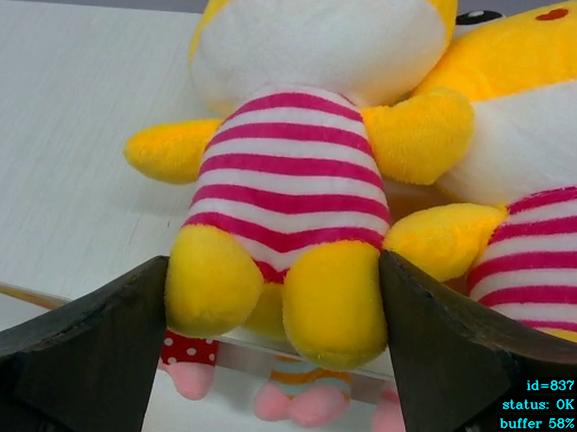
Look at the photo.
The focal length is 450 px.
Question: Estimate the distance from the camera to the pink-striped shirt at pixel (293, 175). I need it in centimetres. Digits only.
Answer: 15.0

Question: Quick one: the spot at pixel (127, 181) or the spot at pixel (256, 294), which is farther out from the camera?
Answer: spot at pixel (127, 181)

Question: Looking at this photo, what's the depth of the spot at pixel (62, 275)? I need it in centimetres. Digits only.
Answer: 22.3

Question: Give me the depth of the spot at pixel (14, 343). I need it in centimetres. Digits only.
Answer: 7.8

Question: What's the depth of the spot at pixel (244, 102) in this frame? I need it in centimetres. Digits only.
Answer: 17.4

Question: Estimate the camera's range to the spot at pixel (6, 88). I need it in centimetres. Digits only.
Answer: 28.5

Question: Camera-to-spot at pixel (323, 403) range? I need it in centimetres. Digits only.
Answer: 37.1

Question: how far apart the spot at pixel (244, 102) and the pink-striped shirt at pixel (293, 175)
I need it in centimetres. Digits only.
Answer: 4.4

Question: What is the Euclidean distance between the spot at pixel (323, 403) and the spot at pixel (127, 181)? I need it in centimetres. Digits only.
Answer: 24.7

